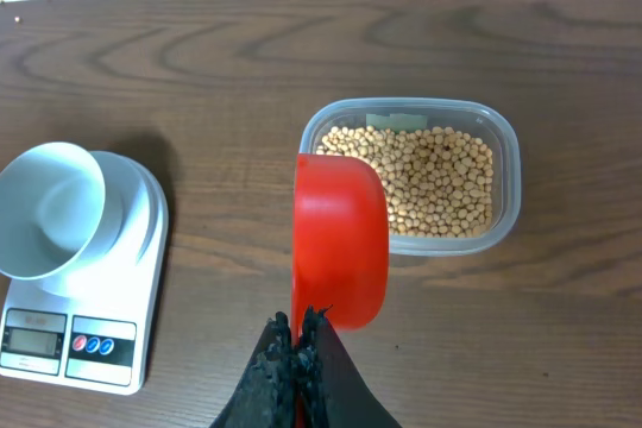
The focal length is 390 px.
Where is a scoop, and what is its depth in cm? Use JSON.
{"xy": [341, 208], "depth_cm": 10.6}
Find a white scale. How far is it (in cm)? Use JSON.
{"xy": [77, 314], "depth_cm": 35.7}
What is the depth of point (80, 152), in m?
0.331
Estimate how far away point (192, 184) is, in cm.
39.6
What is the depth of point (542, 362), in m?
0.297
